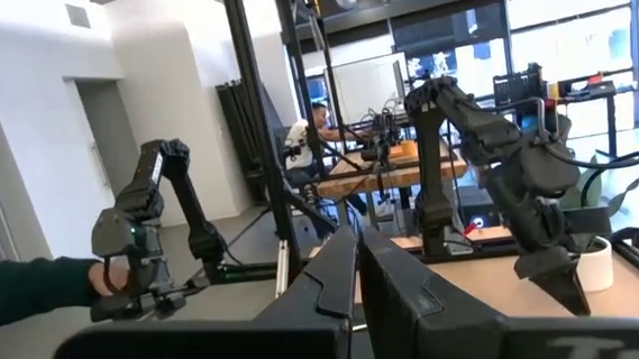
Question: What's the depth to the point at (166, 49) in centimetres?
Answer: The point at (166, 49) sits about 404 centimetres away.

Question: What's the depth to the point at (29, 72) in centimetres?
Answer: The point at (29, 72) sits about 333 centimetres away.

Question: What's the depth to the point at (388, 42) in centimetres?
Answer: The point at (388, 42) sits about 451 centimetres away.

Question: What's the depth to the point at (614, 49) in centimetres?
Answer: The point at (614, 49) sits about 403 centimetres away.

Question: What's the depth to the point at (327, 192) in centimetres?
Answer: The point at (327, 192) sits about 189 centimetres away.

